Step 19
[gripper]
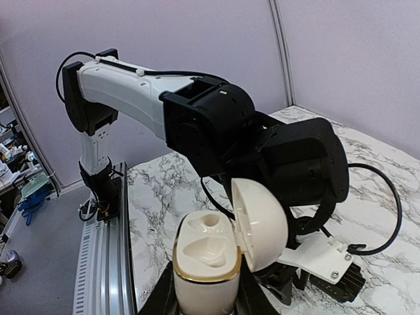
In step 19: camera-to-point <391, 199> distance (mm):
344
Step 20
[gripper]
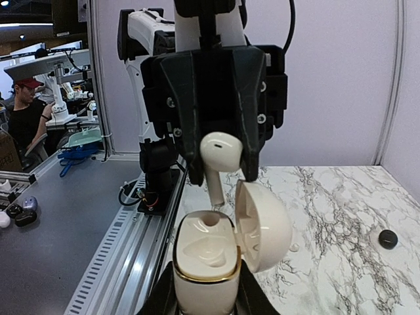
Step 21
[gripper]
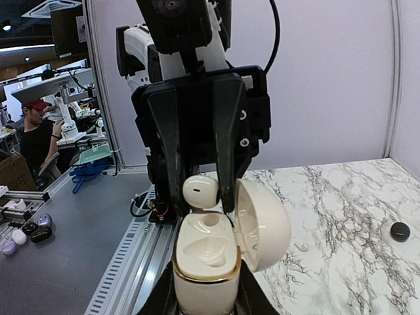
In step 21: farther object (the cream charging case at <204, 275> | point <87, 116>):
point <87, 116>
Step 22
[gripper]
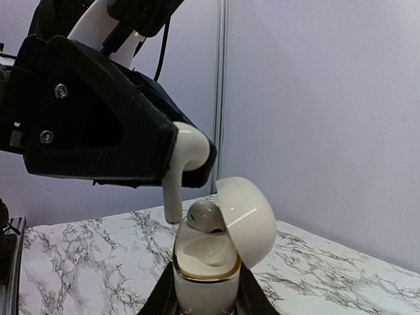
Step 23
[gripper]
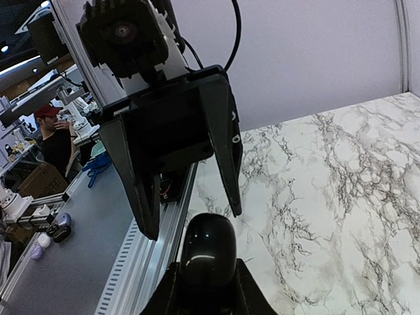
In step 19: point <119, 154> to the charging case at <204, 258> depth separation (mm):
747
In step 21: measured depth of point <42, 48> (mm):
3882
